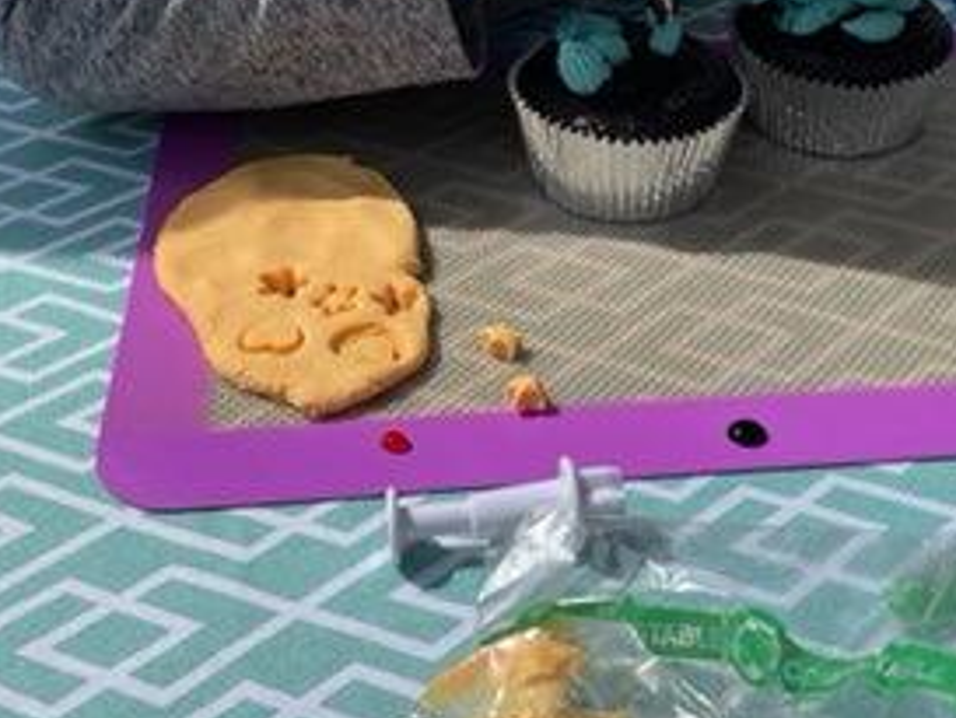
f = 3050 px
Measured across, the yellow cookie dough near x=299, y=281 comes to 0.094m.
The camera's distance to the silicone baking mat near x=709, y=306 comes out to 0.991m.
